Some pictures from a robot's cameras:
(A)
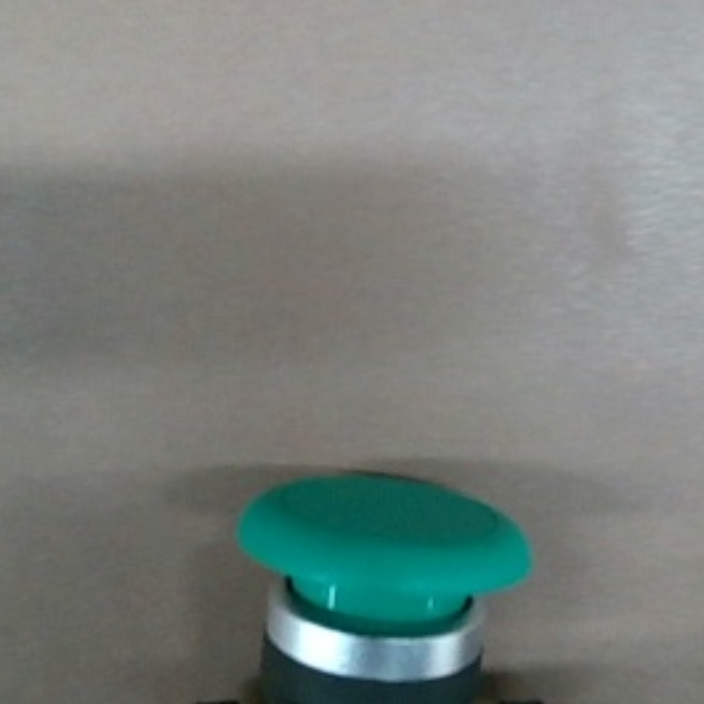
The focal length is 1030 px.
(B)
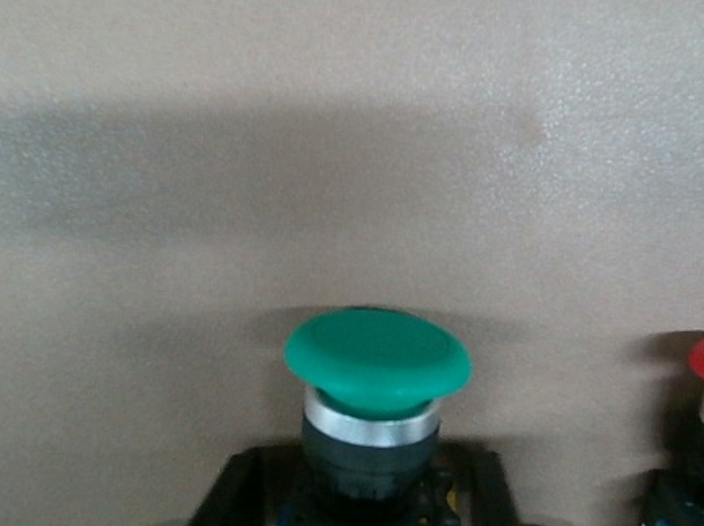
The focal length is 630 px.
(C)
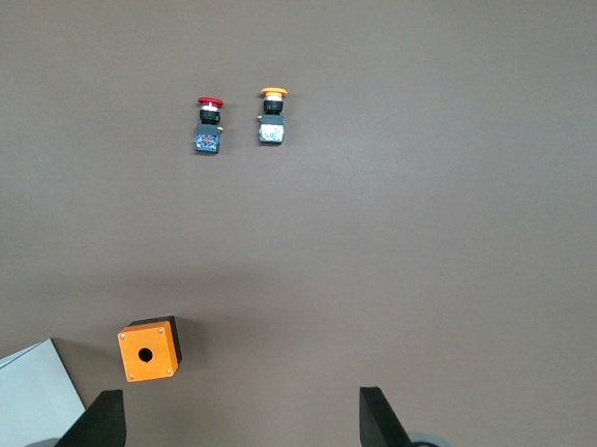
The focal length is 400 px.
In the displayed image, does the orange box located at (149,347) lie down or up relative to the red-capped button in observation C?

down

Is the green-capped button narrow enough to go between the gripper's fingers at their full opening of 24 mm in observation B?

no

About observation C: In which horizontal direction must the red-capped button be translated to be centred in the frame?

right

